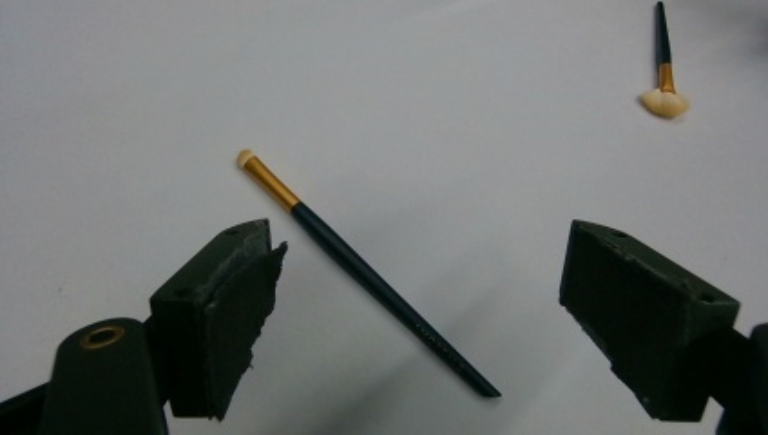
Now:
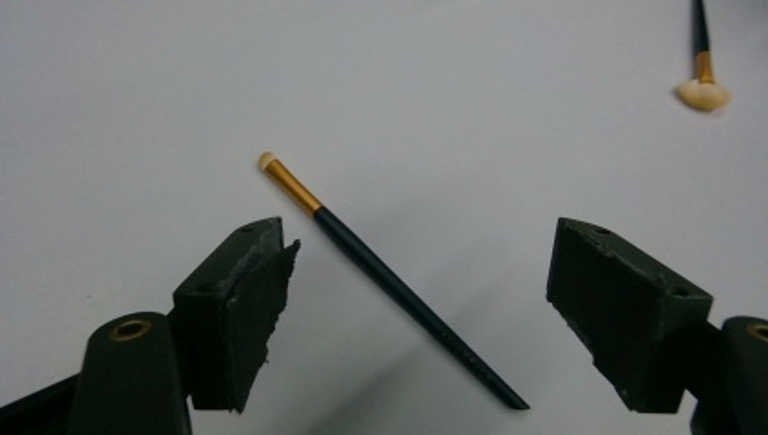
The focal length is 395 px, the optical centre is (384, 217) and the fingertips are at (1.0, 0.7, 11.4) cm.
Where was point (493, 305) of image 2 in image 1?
[490, 314]
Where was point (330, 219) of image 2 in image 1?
[308, 216]
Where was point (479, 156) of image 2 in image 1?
[460, 162]
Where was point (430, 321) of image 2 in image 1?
[419, 327]
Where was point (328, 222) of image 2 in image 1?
[307, 218]
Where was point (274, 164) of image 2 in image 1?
[253, 160]
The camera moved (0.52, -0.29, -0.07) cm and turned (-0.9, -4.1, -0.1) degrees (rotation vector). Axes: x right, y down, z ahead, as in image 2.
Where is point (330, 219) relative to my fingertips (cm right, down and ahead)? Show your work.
In image 1: (308, 216)
Lens distortion: small
With the camera's turn undone = (308, 216) rotated by (0.9, 4.1, 0.1) degrees = (337, 210)
Parallax in y = 210 - 219 = -9 px, too small to triangulate
Estimated depth ~ 17.2 cm
Right of the camera = (x - centre x) * depth / focal length = (330 - 384) * 17.2 / 395 = -2.4 cm
Down from the camera = (y - centre y) * depth / focal length = (219 - 217) * 17.2 / 395 = 0.1 cm
Offset = (right, down, depth) - fingertips = (-2.4, 0.1, 17.2) - (1.0, 0.7, 11.4) = (-3.4, -0.6, 5.8) cm
Is that point where the fingertips would close? no
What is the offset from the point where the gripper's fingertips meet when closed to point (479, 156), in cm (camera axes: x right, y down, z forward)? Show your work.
In image 1: (460, 162)
Lens distortion: small
With the camera's turn undone = (460, 162) rotated by (0.9, 4.1, 0.1) degrees = (490, 155)
Parallax in x = 490 - 479 = 11 px
Pixels from centre = 490 - 384 = 106 px
Depth = (focal length * move right - pixels from centre * move ahead) / parallax = (395 * 0.52 - 106 * (-0.07)) / 11 = (205.4 - (-7.42)) / 11 = 212.82 / 11 = 19.3 cm
Right of the camera = (x - centre x) * depth / focal length = (479 - 384) * 19.3 / 395 = 4.6 cm
Down from the camera = (y - centre y) * depth / focal length = (156 - 217) * 19.3 / 395 = -3.0 cm
Offset = (right, down, depth) - fingertips = (4.6, -3.0, 19.3) - (1.0, 0.7, 11.4) = (3.6, -3.7, 7.9) cm
Is that point where the fingertips would close? no
